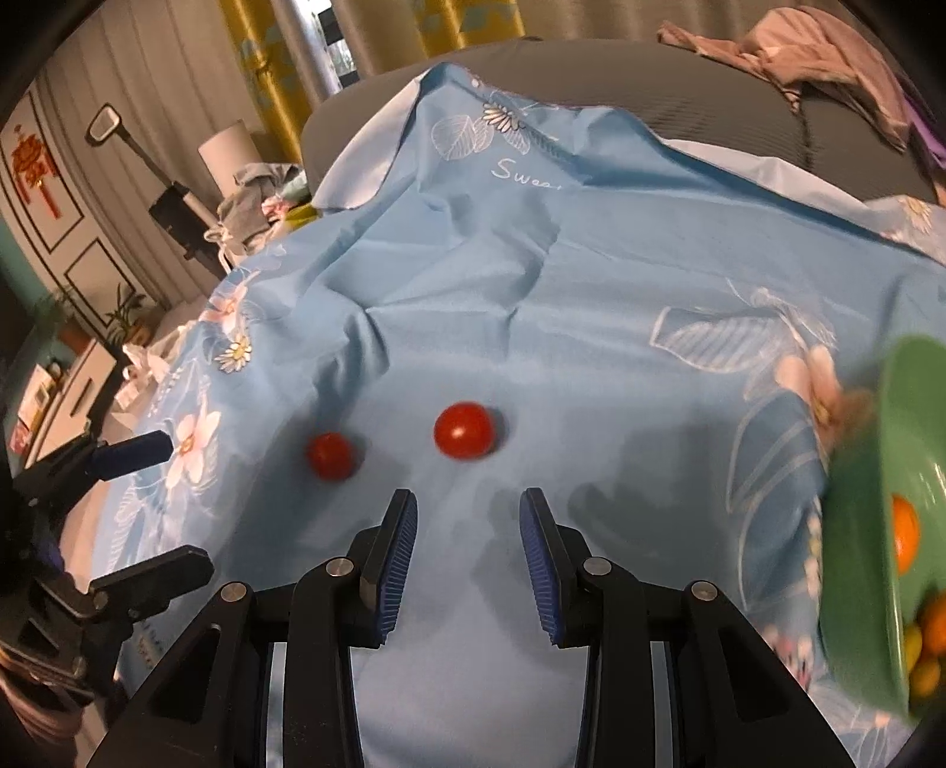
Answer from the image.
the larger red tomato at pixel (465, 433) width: 3 centimetres
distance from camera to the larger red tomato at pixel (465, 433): 18 centimetres
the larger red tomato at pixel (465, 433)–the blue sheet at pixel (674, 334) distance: 13 centimetres
